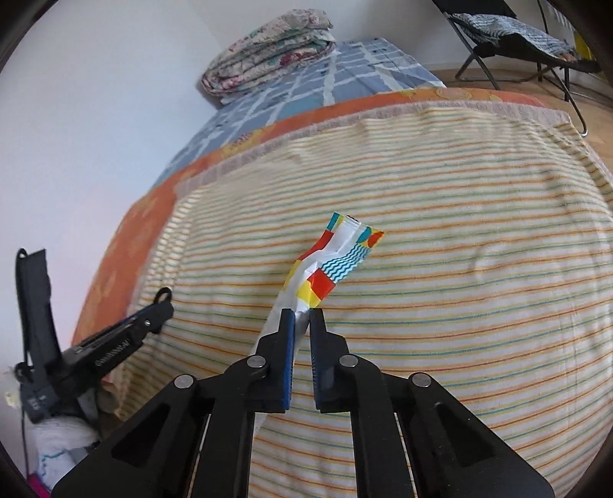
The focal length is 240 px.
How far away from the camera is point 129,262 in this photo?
0.38 m

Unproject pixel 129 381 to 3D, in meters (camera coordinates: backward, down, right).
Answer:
(-0.179, 0.140, -0.190)

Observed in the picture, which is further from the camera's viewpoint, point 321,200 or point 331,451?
point 321,200

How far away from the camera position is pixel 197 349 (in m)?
0.17

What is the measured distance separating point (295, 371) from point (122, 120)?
41.23 inches

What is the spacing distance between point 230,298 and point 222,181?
0.639 ft

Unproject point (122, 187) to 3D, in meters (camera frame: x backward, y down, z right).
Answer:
(-0.656, -0.247, -0.662)

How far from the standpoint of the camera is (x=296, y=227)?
19.3 centimetres

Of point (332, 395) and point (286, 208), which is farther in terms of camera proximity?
point (286, 208)

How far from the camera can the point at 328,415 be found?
106 millimetres

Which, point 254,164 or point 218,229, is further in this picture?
point 254,164

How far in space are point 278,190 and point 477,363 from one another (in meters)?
0.22

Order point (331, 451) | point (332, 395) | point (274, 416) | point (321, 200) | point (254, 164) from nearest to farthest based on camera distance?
point (332, 395) < point (331, 451) < point (274, 416) < point (321, 200) < point (254, 164)

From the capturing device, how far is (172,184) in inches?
19.48

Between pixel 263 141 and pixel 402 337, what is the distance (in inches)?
14.47

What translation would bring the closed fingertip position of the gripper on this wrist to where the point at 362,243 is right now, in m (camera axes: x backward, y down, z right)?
(-0.010, -0.043, 0.036)

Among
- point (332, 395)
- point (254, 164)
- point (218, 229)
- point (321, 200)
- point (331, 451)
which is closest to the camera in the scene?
point (332, 395)

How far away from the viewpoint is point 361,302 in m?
0.14

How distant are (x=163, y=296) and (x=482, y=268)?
0.917 feet

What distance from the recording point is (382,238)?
0.500 feet

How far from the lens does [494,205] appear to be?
124 mm

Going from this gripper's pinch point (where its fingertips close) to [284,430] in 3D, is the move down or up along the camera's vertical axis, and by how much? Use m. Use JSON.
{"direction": "down", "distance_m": 0.066}

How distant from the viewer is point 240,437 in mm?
45

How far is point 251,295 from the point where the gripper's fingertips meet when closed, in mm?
60

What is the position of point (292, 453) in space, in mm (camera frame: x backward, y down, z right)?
(-99, 113, -5)

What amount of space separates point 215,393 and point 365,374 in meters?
0.05

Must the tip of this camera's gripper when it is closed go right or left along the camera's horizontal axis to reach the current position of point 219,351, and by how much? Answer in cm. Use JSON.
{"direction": "left", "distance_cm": 6.3}
